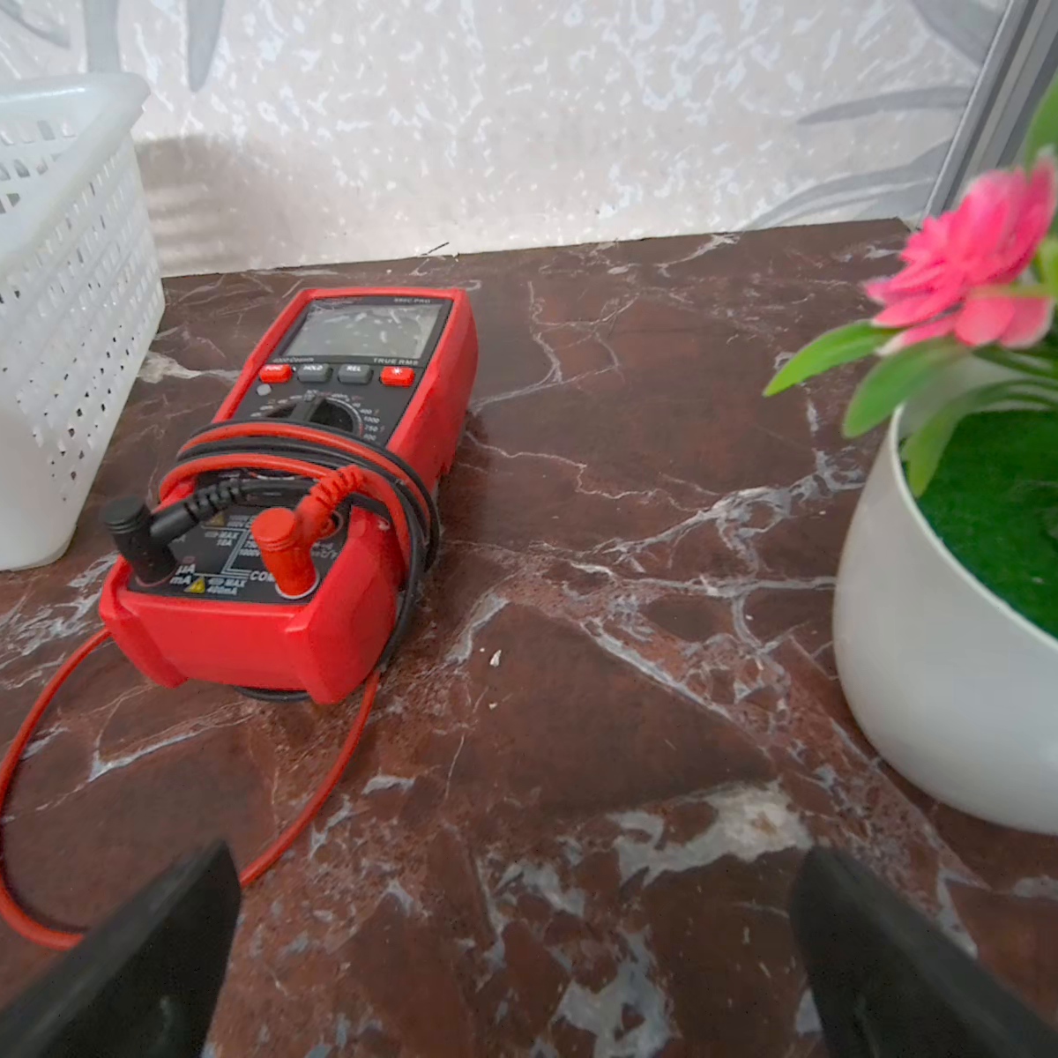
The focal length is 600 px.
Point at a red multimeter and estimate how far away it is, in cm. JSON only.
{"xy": [243, 597], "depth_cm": 15.4}
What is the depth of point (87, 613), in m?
0.224
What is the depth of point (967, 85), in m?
0.357
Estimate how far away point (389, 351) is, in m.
0.231
